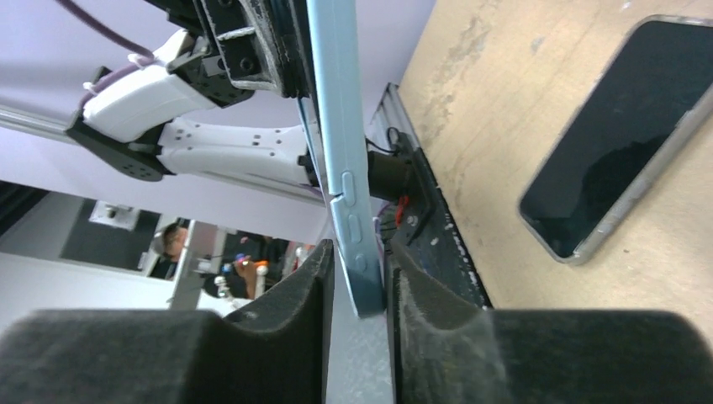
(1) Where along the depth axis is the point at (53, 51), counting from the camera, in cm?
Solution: 63.6 cm
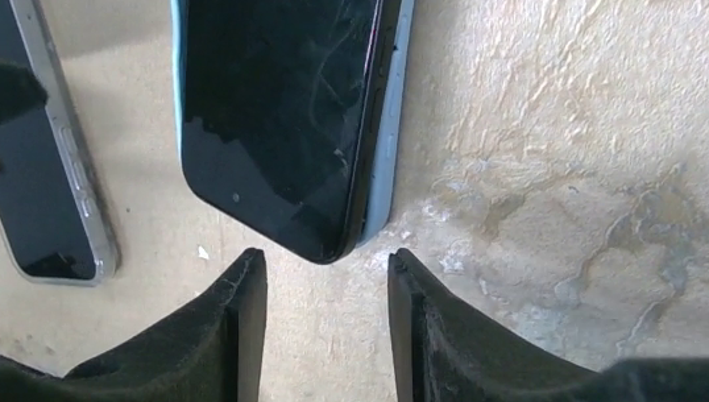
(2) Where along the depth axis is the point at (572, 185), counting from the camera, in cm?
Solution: 14.3 cm
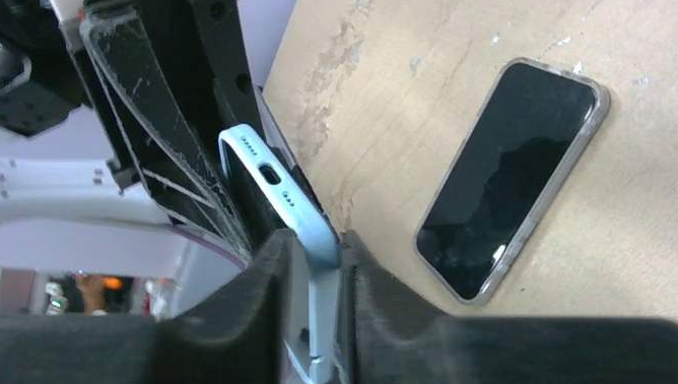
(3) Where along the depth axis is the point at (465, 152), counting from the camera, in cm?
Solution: 30.5 cm
